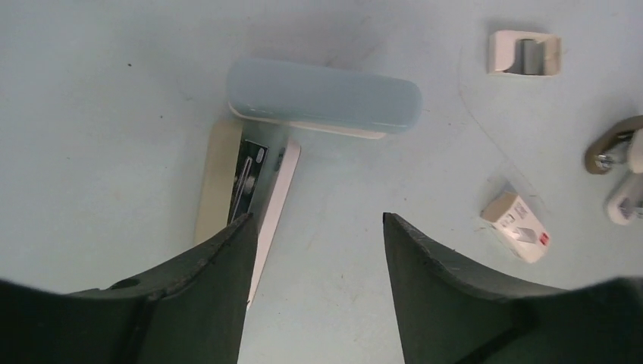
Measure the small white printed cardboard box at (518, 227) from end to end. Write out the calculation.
Physical size ≈ 5.8 cm
Edge pixels: (495, 200), (542, 255)
Size in the image = √((542 - 495)² + (255 - 200)²) = 72 px
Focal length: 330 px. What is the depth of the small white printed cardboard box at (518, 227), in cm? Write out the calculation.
Distance = focal length · physical size / size in the image = 330 · 5.8 / 72 = 26.6 cm
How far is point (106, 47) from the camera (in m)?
0.175
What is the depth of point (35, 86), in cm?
16.7
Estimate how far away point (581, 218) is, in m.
0.295
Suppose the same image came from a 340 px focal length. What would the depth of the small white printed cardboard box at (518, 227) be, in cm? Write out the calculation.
Distance = focal length · physical size / size in the image = 340 · 5.8 / 72 = 27.4 cm
